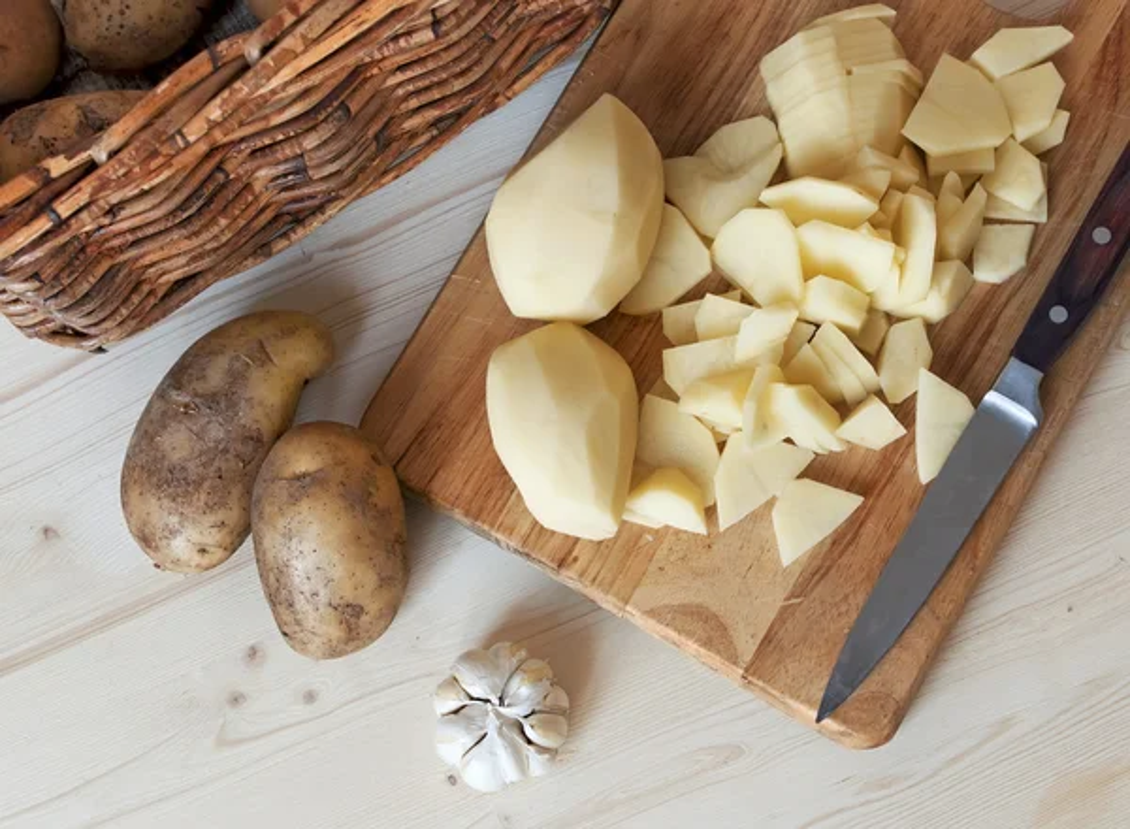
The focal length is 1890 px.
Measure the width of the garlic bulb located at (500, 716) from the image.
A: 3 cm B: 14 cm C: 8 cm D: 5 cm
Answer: D: 5 cm
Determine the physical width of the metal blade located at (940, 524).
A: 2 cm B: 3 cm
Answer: A: 2 cm
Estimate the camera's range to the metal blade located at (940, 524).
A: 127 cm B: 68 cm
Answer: B: 68 cm
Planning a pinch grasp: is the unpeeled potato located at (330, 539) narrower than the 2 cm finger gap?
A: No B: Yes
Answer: A: No
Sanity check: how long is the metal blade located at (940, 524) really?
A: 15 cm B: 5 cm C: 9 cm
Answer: A: 15 cm
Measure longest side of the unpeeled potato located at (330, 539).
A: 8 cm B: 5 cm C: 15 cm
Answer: A: 8 cm
